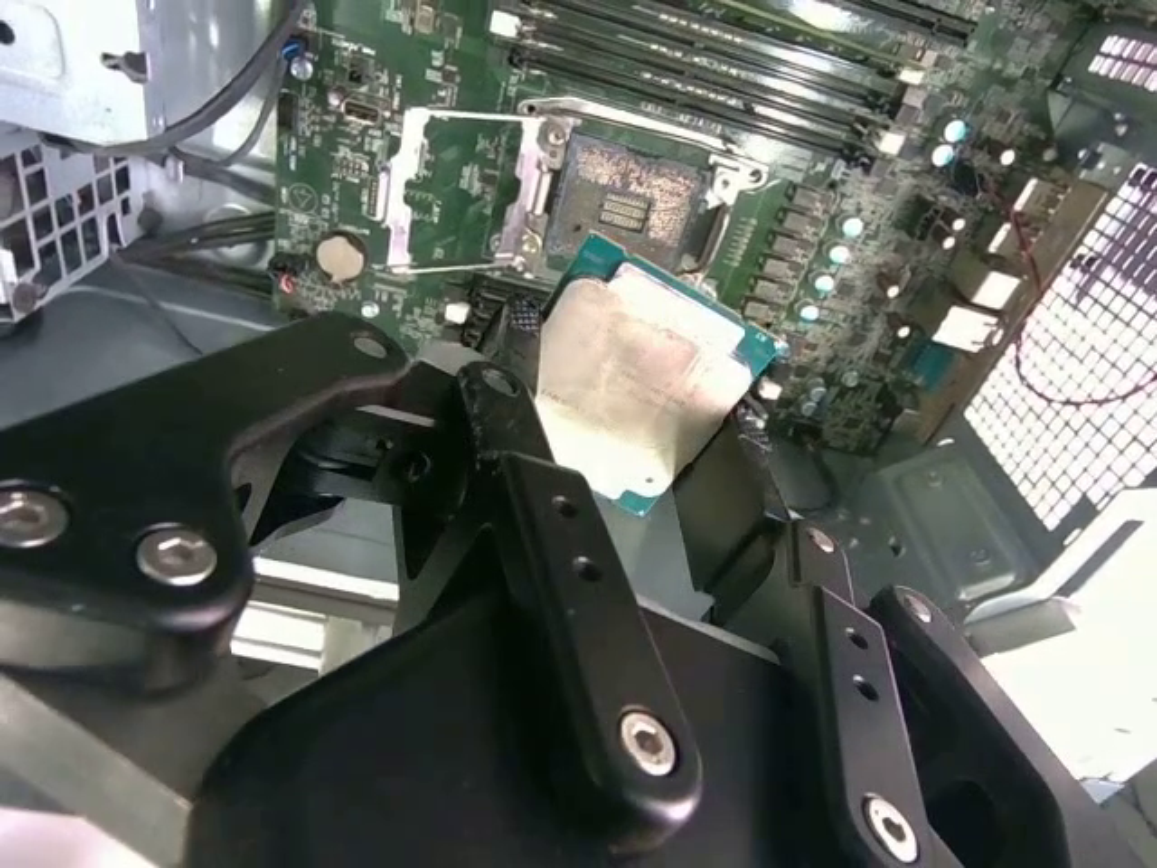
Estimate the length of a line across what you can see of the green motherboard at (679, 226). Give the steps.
Real size ≈ 30.0 cm
Edge pixels: (277, 226), (986, 226)
Size in pixels = 986 - 277 = 709 px
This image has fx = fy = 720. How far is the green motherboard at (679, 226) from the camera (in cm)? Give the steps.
Distance from the camera = focal length * real size / size in pixels = 720 * 30.0 / 709 = 30.5 cm
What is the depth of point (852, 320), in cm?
32.6
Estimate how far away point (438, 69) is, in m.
0.270
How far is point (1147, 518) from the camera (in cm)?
21.5
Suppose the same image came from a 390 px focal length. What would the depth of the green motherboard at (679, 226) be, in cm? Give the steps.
Distance from the camera = focal length * real size / size in pixels = 390 * 30.0 / 709 = 16.5 cm
